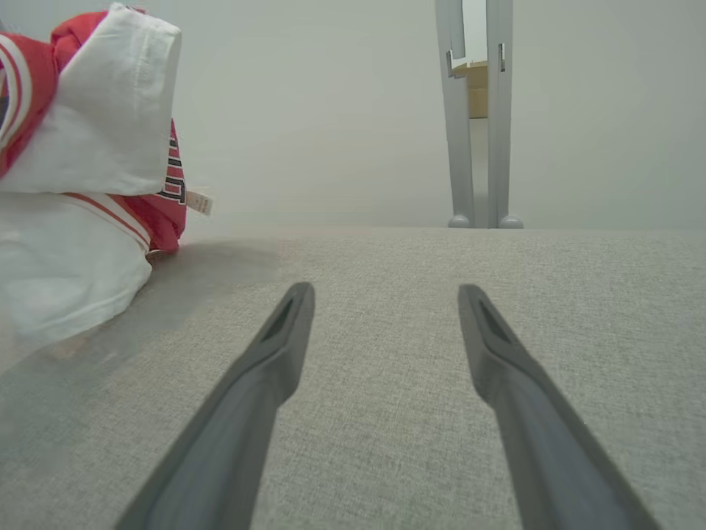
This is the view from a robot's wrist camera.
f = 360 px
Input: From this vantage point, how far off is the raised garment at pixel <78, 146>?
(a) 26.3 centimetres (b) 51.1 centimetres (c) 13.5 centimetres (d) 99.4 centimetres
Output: a
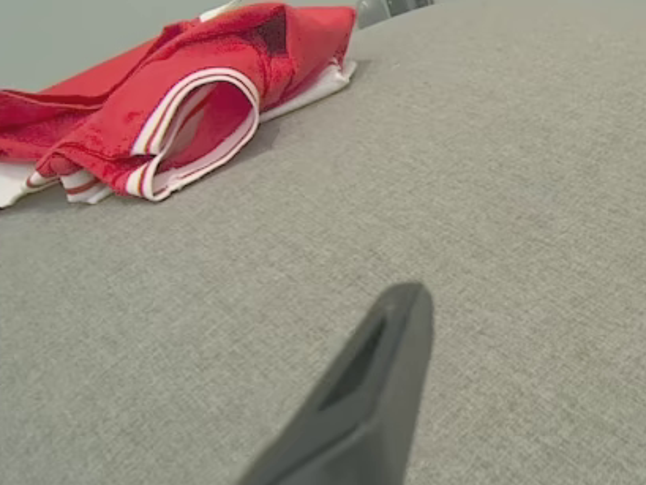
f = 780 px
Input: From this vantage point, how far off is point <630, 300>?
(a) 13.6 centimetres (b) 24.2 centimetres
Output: b
